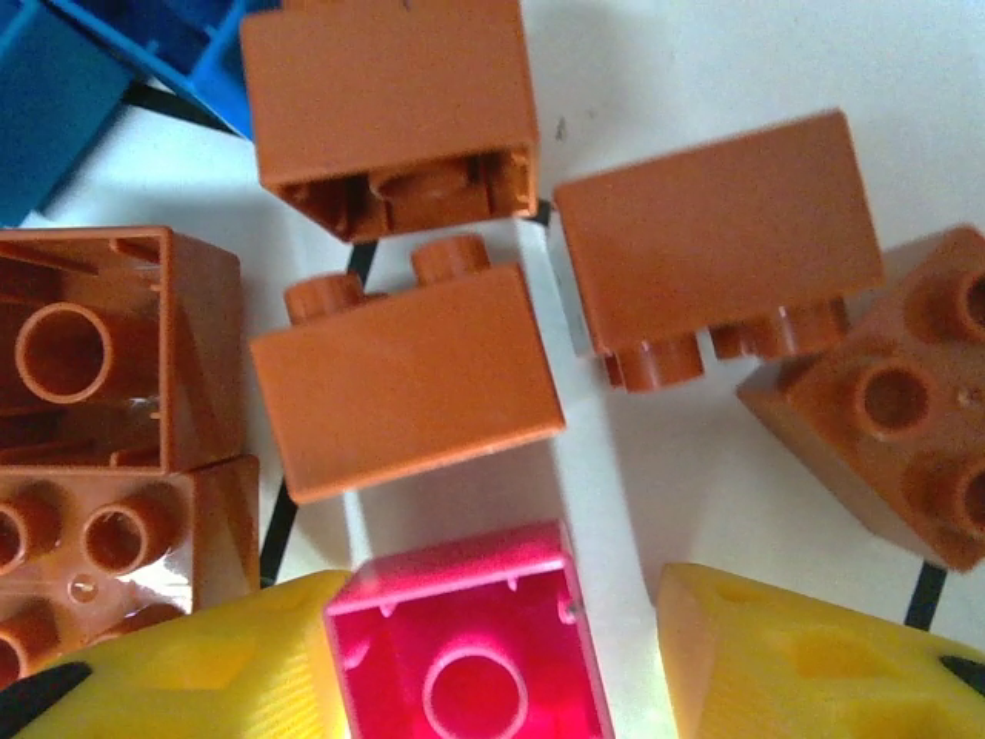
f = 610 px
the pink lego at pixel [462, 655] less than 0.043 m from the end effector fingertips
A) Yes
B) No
A) Yes

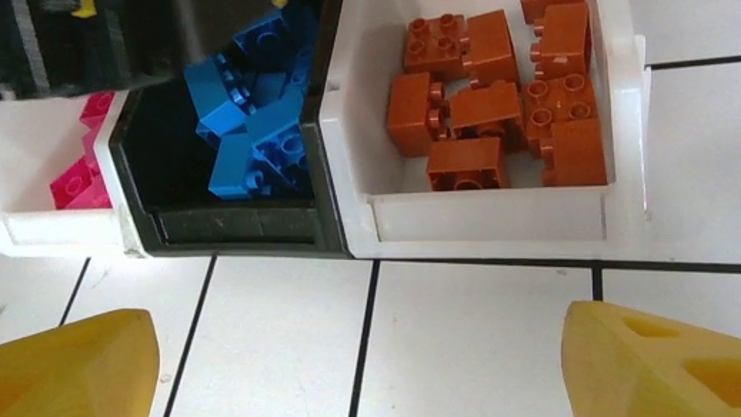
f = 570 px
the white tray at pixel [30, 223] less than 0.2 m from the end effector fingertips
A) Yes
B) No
B) No

